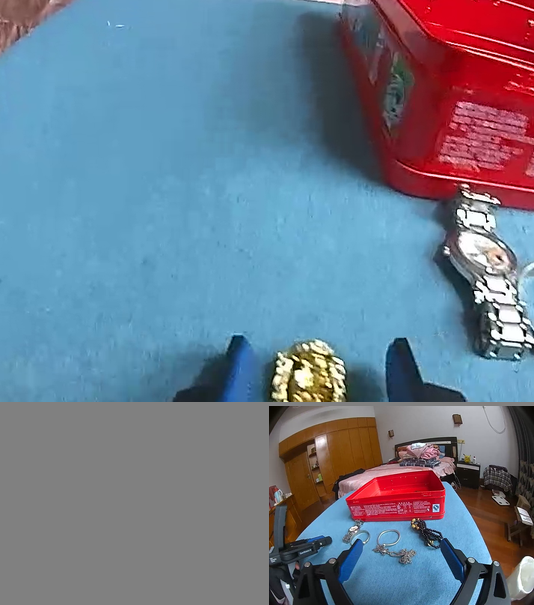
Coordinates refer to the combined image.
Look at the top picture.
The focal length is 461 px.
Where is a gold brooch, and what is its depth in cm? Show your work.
Position in the image: (306, 392)
Opposite edges: (268, 396), (346, 396)
Apparent size = 346 - 268 = 78 px
Actual size ≈ 2.0 cm
Depth = focal length × actual size / apparent size = 461 × 2.0 / 78 = 11.8 cm
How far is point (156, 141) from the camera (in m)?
0.189
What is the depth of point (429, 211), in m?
0.187
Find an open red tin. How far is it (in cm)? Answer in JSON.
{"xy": [529, 101], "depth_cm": 16.1}
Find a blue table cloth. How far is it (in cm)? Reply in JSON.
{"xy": [80, 215], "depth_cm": 15.1}
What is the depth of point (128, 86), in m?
0.222
